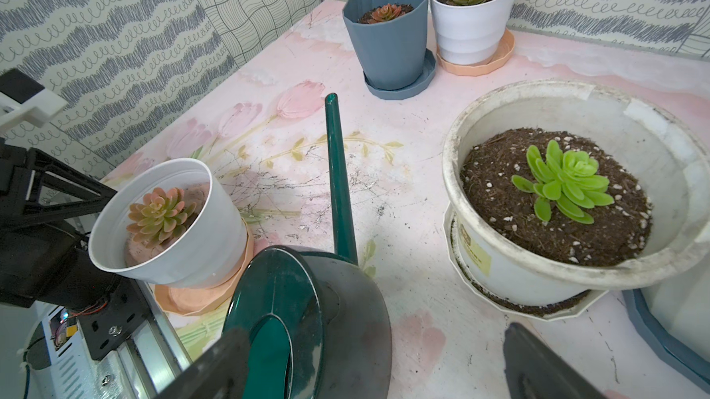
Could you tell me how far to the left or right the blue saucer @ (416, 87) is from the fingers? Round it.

Right 7 centimetres

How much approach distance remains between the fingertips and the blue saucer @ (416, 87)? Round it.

43 centimetres

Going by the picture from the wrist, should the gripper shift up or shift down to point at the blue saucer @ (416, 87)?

Up

